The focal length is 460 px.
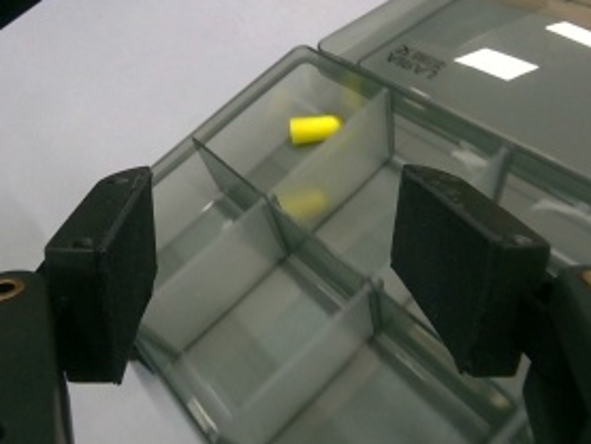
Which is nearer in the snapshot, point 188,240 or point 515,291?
point 515,291

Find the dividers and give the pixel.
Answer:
[261, 229]

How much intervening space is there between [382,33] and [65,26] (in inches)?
9.47

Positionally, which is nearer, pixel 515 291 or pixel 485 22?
pixel 515 291

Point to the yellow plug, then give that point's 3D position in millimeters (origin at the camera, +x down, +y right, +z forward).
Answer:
[314,127], at (-45, 8, 219)

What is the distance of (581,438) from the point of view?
64 mm

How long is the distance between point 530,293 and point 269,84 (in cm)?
14.8

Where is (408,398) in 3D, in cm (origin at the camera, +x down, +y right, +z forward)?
(5.9, 3.7, 16.1)

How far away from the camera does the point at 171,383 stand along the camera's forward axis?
14.0 cm

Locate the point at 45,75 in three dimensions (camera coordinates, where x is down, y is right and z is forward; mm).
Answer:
(-104, -176, 307)

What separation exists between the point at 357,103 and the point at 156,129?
0.381ft

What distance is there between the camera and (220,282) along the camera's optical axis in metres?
0.173

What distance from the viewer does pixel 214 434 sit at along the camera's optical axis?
0.412 ft

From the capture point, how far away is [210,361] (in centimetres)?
18.0

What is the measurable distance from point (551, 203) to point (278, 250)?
104 millimetres

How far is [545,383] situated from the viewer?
0.075 metres

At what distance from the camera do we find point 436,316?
3.74 inches

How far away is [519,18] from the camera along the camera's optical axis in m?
0.243

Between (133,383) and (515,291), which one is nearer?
(515,291)
